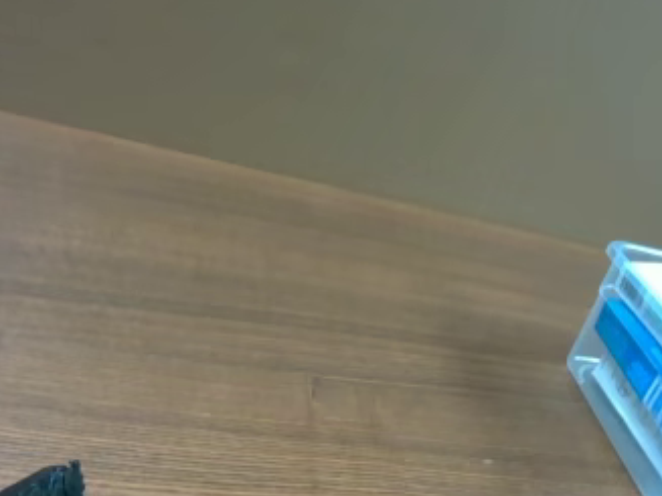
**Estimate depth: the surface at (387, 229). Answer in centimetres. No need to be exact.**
~58 cm

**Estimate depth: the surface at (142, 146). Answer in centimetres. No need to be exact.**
~60 cm

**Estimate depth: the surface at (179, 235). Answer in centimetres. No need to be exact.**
~49 cm

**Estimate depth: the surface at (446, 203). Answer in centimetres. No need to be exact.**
~65 cm

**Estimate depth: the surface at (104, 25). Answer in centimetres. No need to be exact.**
~55 cm

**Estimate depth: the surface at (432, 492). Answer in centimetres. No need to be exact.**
~33 cm

